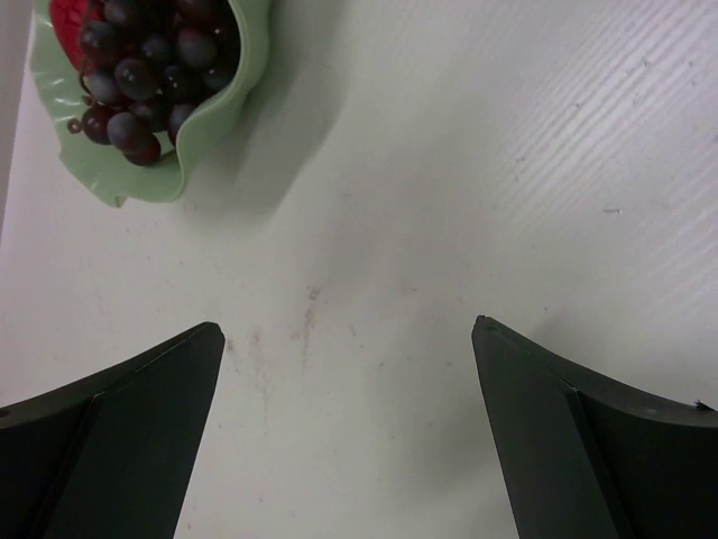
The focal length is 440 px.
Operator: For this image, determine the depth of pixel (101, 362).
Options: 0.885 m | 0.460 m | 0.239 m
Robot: 0.460 m
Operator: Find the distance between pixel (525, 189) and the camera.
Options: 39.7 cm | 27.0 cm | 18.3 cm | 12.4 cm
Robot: 18.3 cm
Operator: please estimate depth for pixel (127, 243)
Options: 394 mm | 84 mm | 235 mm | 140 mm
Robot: 394 mm
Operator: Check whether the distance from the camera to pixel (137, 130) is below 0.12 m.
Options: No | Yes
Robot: No
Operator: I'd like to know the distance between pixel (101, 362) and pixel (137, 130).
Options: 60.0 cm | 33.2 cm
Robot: 33.2 cm
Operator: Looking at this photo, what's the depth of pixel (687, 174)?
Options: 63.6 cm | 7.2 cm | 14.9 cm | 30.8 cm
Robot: 14.9 cm
